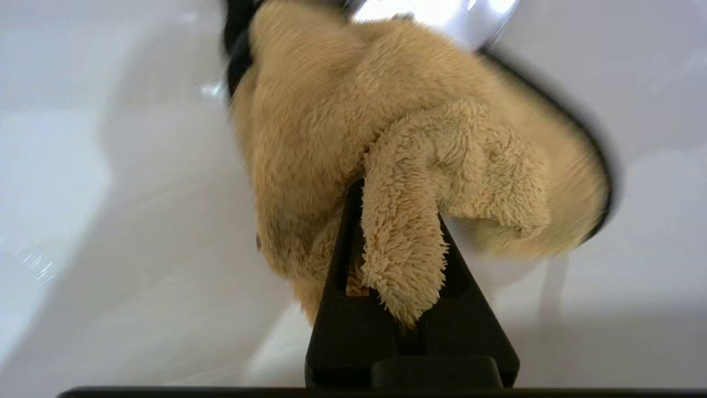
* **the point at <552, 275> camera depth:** 19.0 centimeters
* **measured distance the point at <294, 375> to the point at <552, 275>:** 14.1 centimeters
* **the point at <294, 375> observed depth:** 17.3 centimeters
